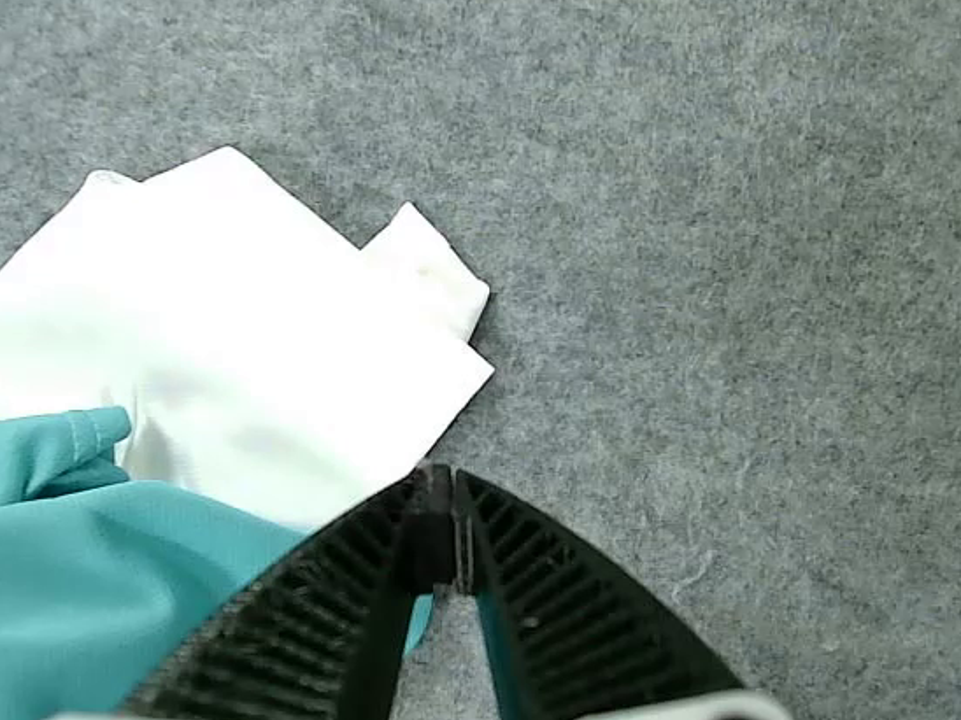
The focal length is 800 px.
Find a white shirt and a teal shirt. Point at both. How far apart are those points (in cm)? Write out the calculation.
White shirt: pixel (239, 352), depth: about 23.3 cm
Teal shirt: pixel (67, 561), depth: about 17.4 cm
Difference across the image: about 5.0 cm
Depth difference = 23.3 - 17.4 = 5.9 cm
Total distance = sqrt(difference across the image^2 + depth difference^2) = sqrt(5.0^2 + 5.9^2) = 7.7 cm
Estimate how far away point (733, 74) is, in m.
0.245
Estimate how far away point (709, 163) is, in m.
0.245
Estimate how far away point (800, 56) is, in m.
0.245
